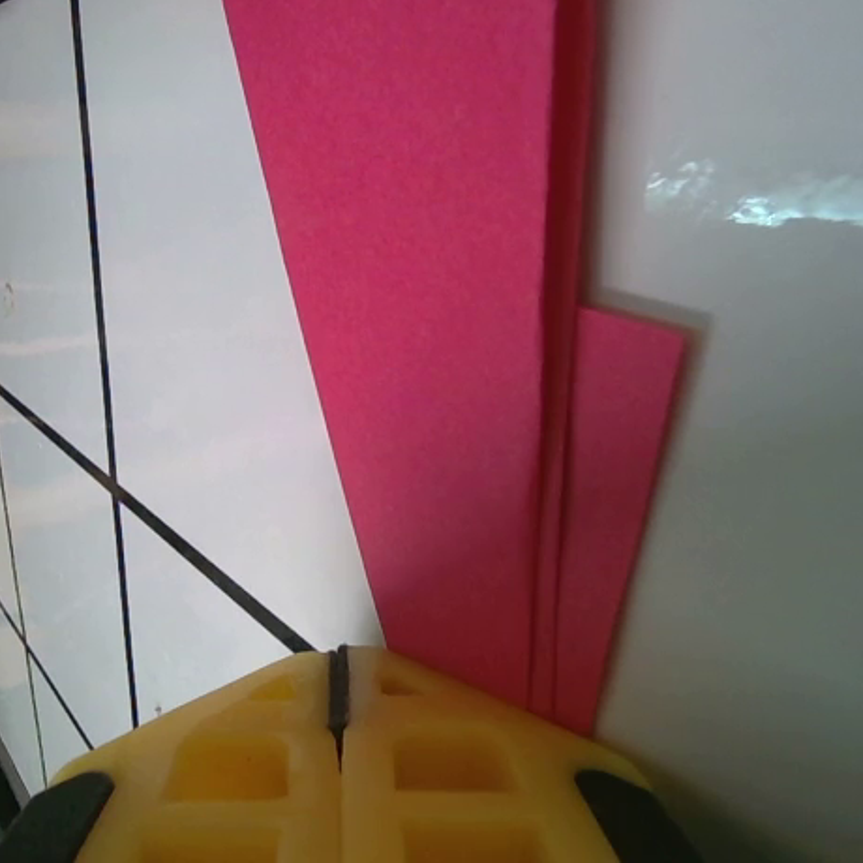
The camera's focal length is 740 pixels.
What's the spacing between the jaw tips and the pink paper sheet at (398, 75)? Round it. 7 centimeters.
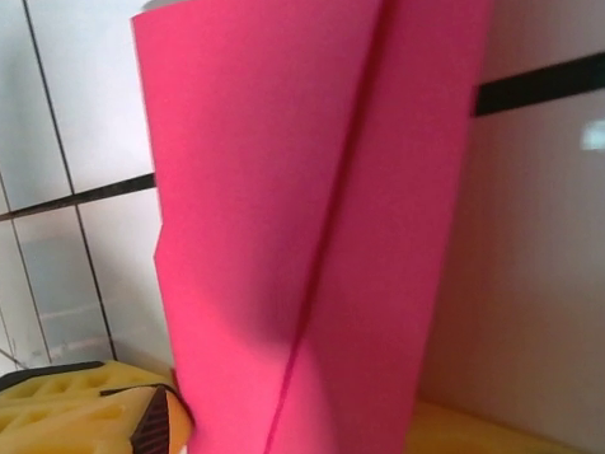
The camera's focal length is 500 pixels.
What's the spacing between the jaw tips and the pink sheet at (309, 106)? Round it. 6 centimeters.
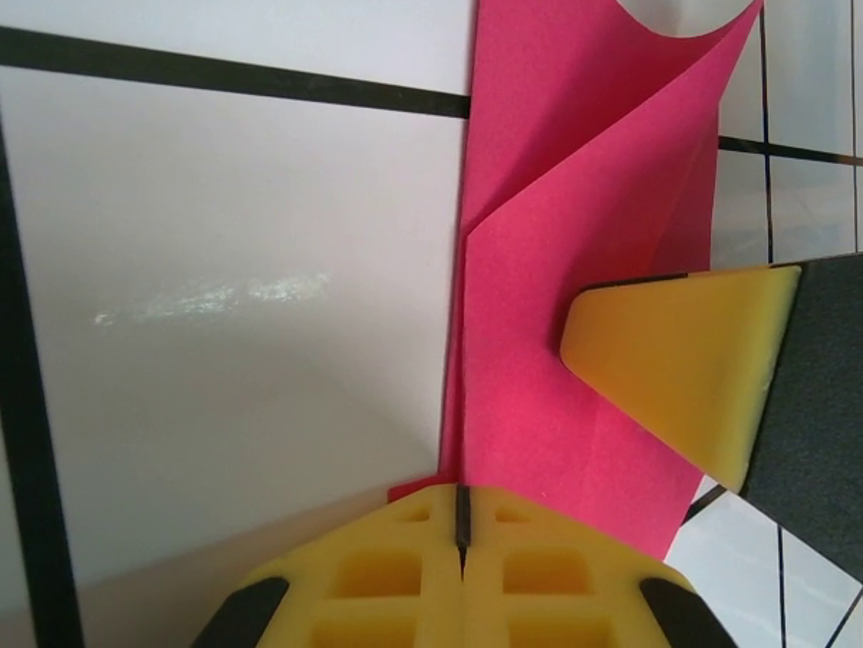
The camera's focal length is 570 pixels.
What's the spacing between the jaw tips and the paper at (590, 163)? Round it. 7 centimeters.
